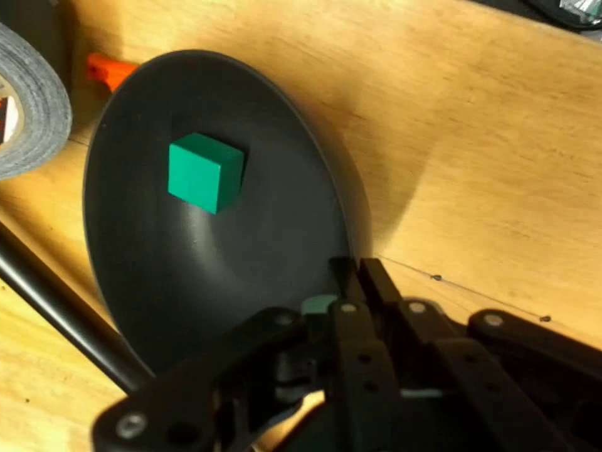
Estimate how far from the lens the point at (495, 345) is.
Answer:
11.7 centimeters
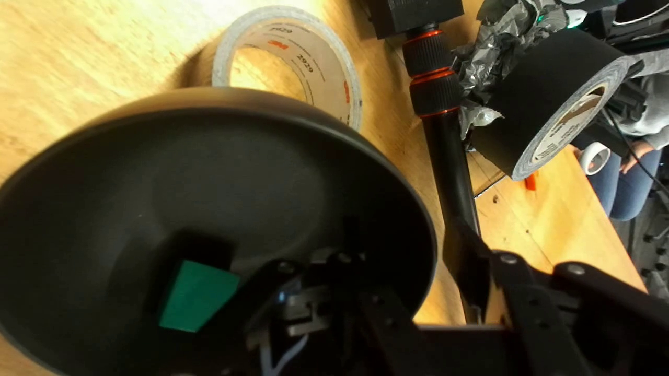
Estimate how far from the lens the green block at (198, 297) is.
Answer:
19.7 centimeters
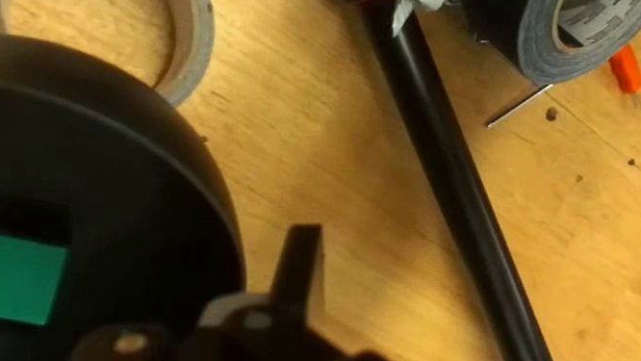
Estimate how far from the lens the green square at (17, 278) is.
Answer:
31.2 centimeters
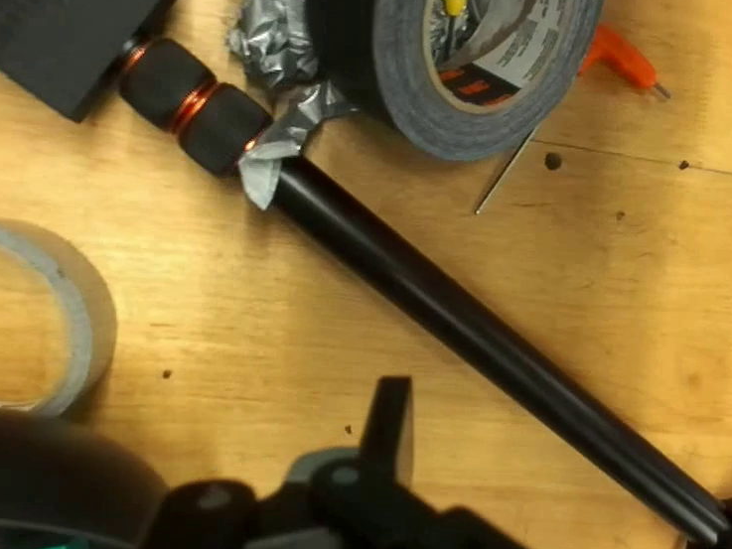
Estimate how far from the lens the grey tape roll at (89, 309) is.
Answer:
32.5 centimeters
